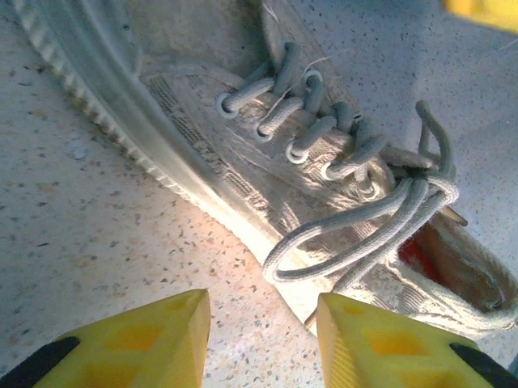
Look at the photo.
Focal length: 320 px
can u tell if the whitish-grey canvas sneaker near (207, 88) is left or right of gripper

The whitish-grey canvas sneaker near (207, 88)? left.

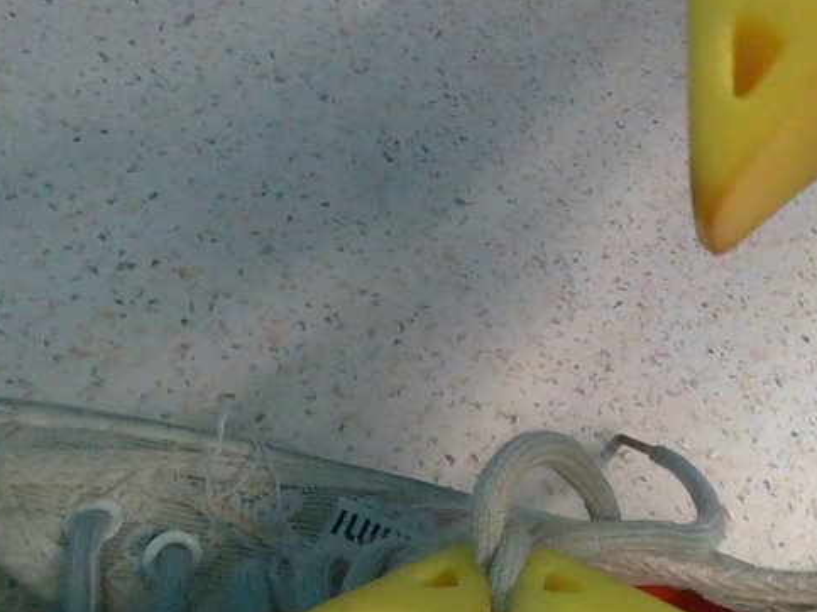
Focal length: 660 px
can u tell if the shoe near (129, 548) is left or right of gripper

The shoe near (129, 548)? left.

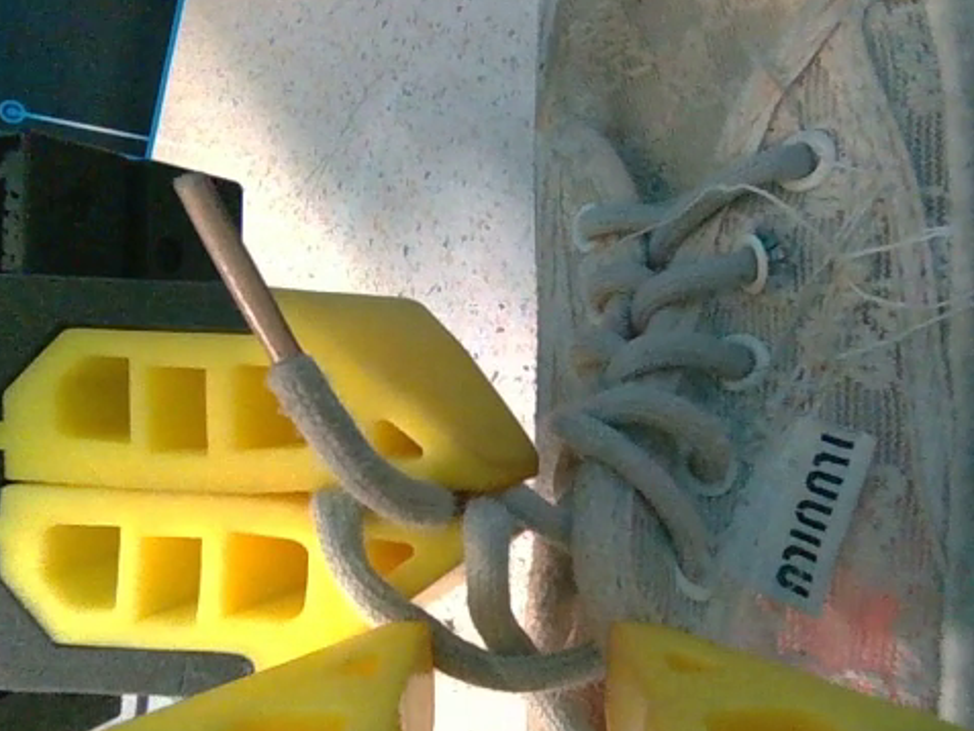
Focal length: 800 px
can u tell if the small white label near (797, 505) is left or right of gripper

The small white label near (797, 505)? right.

